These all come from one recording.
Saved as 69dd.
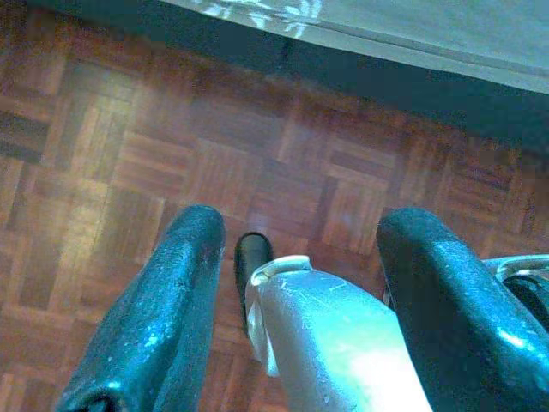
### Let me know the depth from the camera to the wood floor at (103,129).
62.2 centimeters.

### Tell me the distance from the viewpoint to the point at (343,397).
13.1 centimeters.

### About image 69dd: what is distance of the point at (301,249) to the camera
67.5 centimeters.

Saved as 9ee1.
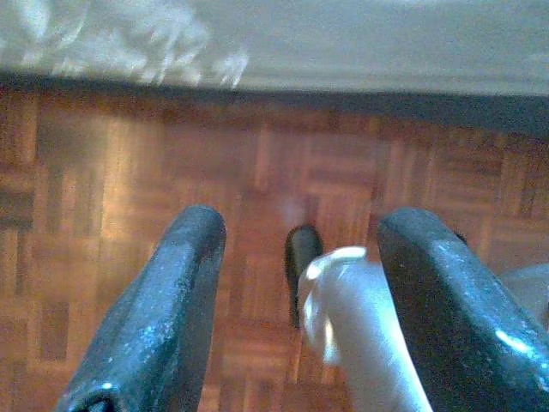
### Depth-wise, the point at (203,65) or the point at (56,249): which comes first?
The point at (203,65).

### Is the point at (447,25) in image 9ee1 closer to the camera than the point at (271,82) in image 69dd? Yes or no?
Yes.

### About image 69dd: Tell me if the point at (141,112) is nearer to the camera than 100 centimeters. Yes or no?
Yes.

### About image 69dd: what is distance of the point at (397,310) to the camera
9.3 centimeters.

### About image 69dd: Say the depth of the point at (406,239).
8.7 centimeters.

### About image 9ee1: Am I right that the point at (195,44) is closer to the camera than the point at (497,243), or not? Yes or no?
Yes.

